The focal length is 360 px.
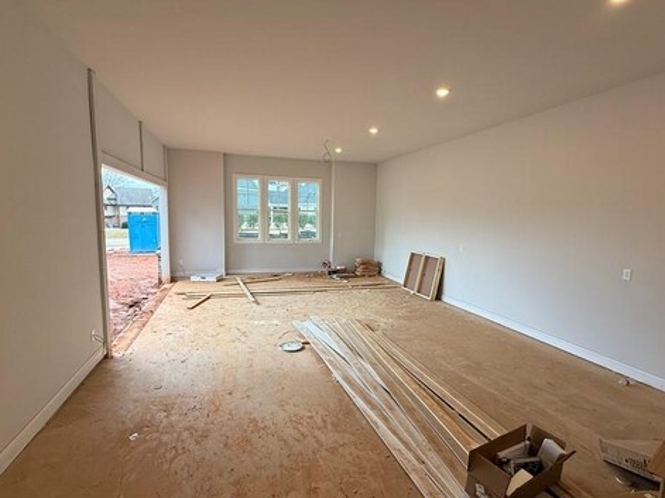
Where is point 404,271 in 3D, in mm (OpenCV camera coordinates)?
(1499, 475, 7192)

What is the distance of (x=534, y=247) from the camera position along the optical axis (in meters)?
4.19

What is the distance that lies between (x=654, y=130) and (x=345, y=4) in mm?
2871

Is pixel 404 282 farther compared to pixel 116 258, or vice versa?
pixel 116 258

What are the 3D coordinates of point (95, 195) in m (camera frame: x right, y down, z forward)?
(-2.09, -0.47, 3.28)

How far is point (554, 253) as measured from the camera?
12.9 feet

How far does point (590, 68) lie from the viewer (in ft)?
9.47

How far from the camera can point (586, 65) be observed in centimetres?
284

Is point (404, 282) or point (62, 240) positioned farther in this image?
point (404, 282)

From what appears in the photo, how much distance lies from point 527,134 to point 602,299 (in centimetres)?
213

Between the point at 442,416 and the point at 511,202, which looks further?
the point at 511,202

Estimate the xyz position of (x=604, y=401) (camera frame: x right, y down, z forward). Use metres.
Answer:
(2.19, 1.23, 2.70)

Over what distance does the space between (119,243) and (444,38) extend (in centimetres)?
1445

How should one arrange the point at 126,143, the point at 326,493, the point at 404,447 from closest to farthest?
1. the point at 326,493
2. the point at 404,447
3. the point at 126,143

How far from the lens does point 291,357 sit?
353cm

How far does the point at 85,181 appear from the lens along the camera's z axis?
10.1 ft

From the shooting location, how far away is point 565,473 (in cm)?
191

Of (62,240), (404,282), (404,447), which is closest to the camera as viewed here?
(404,447)

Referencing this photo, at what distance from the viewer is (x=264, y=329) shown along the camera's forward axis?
4380mm

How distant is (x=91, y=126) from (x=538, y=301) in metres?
4.96

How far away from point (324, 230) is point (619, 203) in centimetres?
591

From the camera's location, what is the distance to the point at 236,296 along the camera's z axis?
5.99 metres

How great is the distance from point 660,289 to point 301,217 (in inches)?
256
